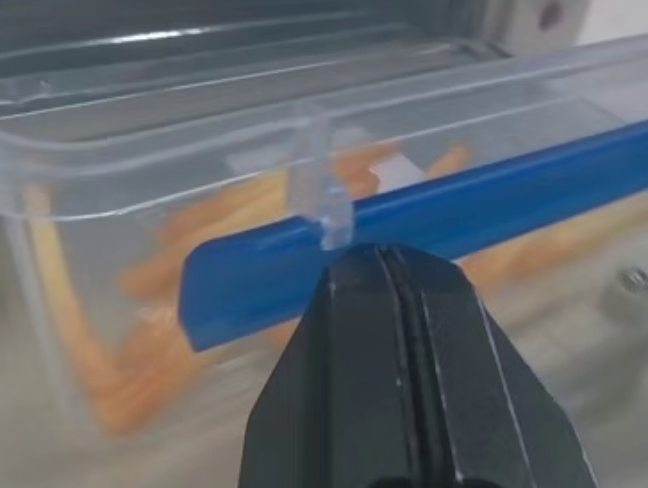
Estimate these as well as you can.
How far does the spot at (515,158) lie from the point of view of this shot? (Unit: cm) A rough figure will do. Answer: It's 12 cm away.
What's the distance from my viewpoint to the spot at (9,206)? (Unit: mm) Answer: 92 mm, roughly.
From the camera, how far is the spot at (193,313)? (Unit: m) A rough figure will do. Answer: I'd say 0.10 m.
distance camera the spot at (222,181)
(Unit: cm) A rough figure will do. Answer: Approximately 10 cm.
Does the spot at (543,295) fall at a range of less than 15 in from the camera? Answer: yes
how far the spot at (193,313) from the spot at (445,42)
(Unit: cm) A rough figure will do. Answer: roughly 24 cm
